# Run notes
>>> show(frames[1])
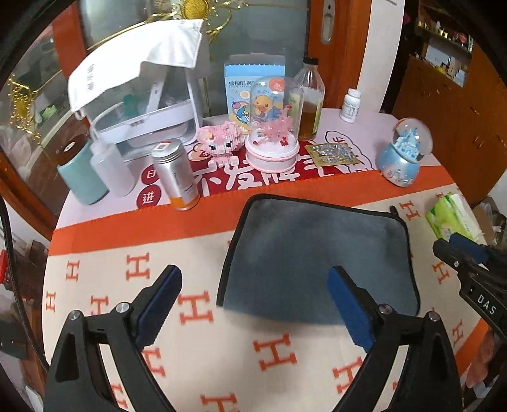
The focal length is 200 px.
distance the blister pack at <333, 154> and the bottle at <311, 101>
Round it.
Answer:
Around 13 cm
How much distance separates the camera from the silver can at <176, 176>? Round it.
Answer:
Around 26 cm
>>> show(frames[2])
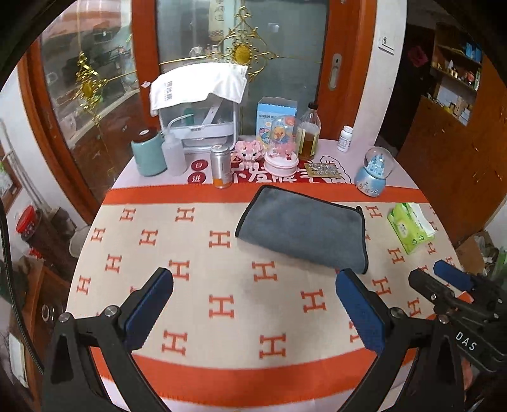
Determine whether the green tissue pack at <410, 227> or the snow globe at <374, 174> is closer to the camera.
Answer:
The green tissue pack
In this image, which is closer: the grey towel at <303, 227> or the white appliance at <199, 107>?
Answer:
The grey towel
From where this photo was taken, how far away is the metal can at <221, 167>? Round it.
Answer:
Around 48 cm
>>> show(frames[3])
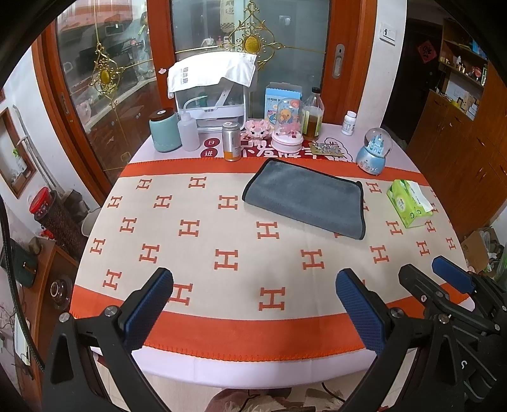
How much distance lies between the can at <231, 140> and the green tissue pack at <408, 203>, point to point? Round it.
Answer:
Around 53 cm
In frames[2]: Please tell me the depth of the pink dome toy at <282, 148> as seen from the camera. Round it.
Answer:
Around 54 cm
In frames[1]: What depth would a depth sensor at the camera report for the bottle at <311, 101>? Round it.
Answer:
Around 34 cm
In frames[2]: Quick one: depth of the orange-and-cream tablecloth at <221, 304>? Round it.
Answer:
Around 33 cm
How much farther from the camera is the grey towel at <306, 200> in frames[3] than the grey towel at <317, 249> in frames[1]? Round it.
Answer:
20 cm
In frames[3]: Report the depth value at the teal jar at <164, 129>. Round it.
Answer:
Around 55 cm
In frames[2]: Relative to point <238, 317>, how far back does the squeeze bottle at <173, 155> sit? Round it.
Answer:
Around 20 cm
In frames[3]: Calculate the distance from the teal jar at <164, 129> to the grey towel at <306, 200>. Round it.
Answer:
Around 49 cm
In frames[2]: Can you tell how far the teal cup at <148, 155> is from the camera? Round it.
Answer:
Around 51 cm
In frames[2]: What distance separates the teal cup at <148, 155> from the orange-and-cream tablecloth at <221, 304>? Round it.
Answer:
Around 46 cm
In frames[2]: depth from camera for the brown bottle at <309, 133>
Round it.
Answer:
Around 56 cm
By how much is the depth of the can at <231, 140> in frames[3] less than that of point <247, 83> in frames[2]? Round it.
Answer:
8 cm
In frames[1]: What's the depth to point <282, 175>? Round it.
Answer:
Around 37 cm
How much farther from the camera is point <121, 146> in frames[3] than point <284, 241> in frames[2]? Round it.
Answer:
51 cm
